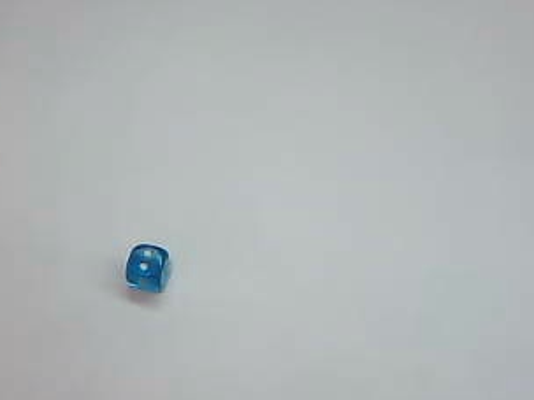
Can you estimate how wide the blue cube actually is? (Unit: cm) Answer: 1.4 cm
Can you tell how far the blue cube is from the camera? (Unit: cm) Answer: 25.2 cm
